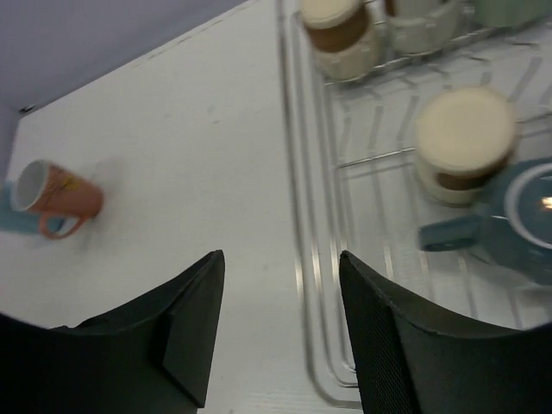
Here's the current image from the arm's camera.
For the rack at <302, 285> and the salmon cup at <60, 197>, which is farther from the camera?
salmon cup

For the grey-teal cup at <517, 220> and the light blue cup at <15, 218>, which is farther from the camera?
light blue cup

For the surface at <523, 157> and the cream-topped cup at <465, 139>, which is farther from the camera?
surface at <523, 157>

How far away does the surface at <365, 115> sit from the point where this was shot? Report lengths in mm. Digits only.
391

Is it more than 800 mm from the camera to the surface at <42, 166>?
Nope

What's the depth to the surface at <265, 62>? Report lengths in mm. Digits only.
484

